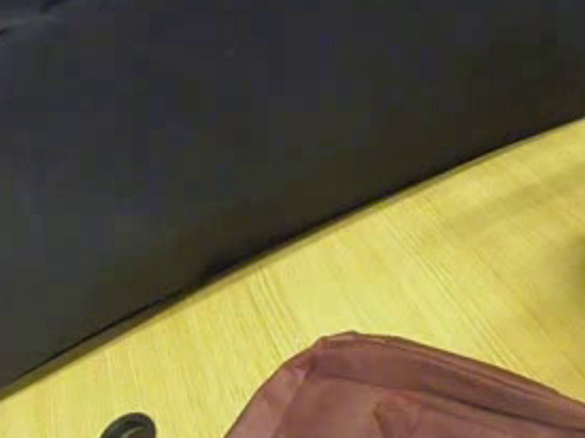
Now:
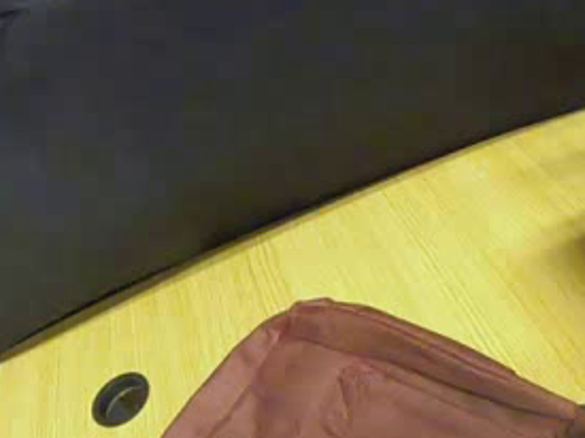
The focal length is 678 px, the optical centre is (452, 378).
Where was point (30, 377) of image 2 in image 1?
[25, 420]
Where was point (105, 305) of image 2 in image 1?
[98, 341]
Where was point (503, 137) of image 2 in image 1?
[502, 152]
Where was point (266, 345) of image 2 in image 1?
[292, 384]
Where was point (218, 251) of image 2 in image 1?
[214, 281]
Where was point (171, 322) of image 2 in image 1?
[171, 357]
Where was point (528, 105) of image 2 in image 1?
[527, 118]
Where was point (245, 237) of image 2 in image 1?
[243, 263]
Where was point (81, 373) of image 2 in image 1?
[80, 414]
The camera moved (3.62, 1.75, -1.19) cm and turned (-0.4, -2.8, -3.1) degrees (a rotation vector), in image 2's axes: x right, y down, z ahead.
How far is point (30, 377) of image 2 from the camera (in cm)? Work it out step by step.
Match in image 1: (25, 420)
Lens distortion: too large to triangulate
Estimated depth ~ 50.3 cm
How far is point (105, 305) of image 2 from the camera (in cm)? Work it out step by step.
Match in image 1: (98, 341)
Lens distortion: too large to triangulate
Estimated depth ~ 52.5 cm
